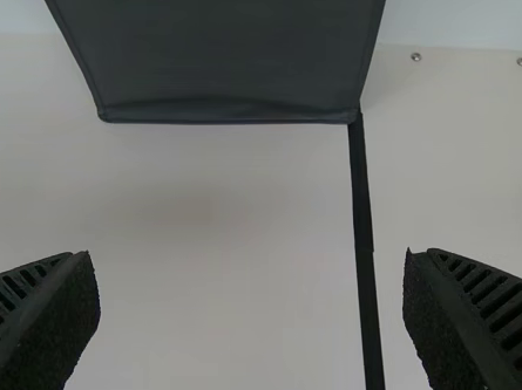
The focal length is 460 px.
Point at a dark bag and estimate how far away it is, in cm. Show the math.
Position in the image: (182, 38)
Edge pixels: (66, 38), (374, 38)
Apparent span = 374 − 66 = 308 px
True span ≈ 28.9 cm
Depth = focal length × true span / apparent span = 460 × 28.9 / 308 = 43.2 cm
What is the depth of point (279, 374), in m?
0.42
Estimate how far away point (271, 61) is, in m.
0.45
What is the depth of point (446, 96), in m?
0.56
